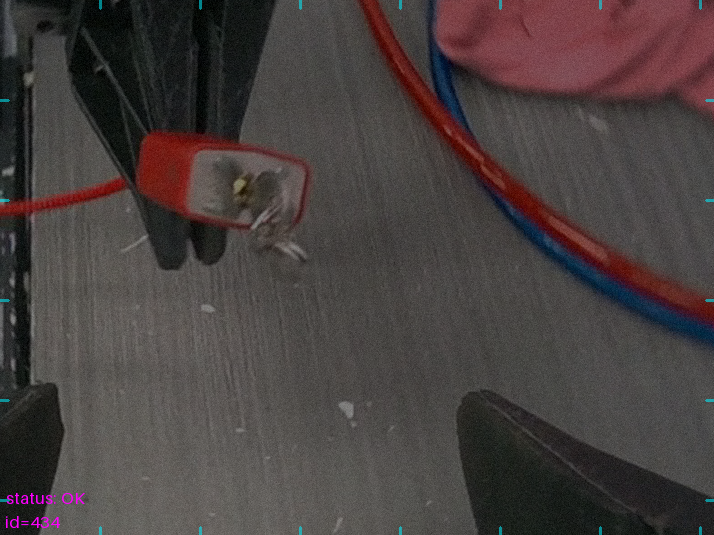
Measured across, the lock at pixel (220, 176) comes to 19 millimetres.
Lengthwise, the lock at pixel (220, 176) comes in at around 42 millimetres.
